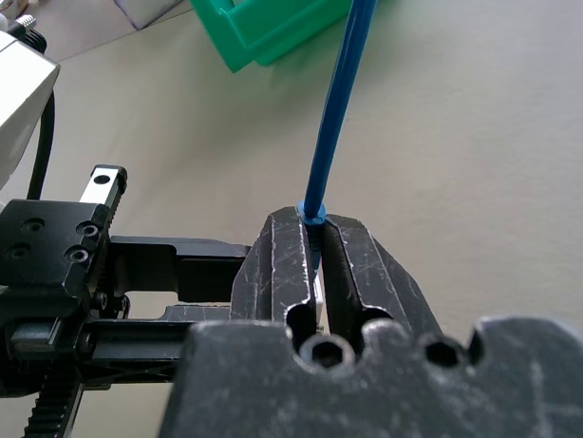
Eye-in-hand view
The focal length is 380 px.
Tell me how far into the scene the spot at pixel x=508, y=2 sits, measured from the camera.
174 mm
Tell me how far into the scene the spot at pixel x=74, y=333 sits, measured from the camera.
94 mm
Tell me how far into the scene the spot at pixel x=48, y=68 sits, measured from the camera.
82 mm
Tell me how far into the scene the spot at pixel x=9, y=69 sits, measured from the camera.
76 mm
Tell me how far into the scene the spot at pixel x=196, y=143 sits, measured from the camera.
237 mm
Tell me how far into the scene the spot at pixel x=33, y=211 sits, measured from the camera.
109 mm
